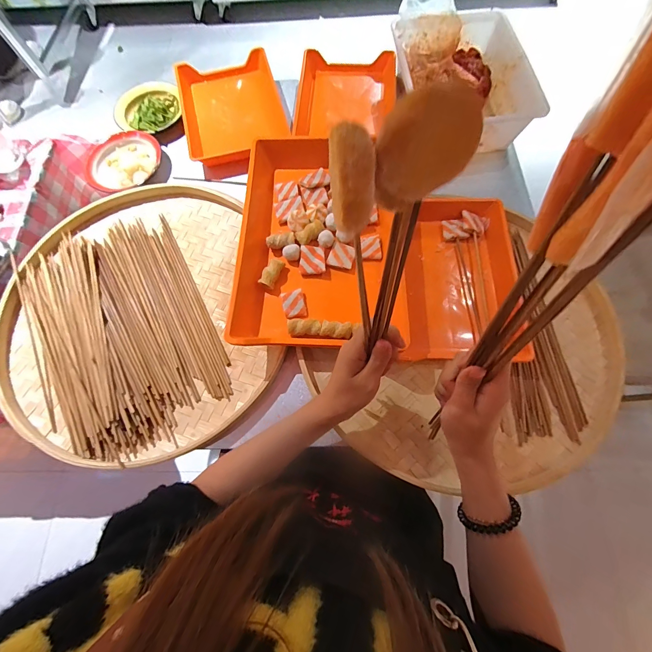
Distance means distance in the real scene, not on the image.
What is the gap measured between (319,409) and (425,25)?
81.9 centimetres

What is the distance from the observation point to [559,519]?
104.9 centimetres

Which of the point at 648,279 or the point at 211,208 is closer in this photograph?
the point at 211,208

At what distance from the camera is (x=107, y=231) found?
60.7cm

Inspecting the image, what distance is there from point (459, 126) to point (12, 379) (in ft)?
2.295

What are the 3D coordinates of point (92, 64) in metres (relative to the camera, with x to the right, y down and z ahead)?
(-1.243, -1.395, 1.691)

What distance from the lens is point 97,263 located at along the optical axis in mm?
568

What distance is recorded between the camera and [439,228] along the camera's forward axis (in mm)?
573

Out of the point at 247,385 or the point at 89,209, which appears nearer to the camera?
the point at 247,385

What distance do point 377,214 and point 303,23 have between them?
73.40 inches

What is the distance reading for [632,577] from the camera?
0.888m

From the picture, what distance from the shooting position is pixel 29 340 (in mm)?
529

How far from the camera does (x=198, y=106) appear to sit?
750mm

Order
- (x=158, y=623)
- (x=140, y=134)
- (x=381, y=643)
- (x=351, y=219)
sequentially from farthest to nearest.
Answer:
(x=140, y=134), (x=381, y=643), (x=158, y=623), (x=351, y=219)

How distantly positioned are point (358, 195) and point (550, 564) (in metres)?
1.404

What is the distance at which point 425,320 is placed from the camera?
52.2cm

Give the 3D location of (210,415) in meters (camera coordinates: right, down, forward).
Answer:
(-0.178, 0.138, 0.490)

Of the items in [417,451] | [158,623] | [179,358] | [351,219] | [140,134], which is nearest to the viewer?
[351,219]

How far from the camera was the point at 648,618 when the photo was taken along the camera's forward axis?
860mm

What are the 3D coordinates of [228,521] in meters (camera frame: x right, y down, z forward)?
(-0.081, 0.163, 0.264)

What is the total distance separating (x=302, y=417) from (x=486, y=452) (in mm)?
206

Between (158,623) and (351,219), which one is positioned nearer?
(351,219)

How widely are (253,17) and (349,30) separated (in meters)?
0.519
